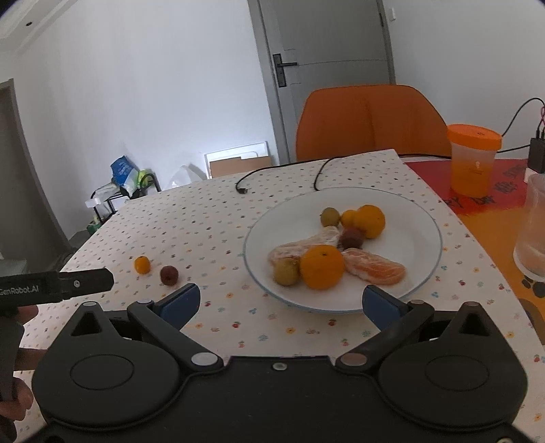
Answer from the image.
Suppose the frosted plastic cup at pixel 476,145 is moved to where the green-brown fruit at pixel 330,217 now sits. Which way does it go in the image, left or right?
left
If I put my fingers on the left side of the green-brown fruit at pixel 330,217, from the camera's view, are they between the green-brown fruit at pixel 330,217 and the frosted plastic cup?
no
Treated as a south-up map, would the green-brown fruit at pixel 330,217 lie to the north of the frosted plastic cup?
yes
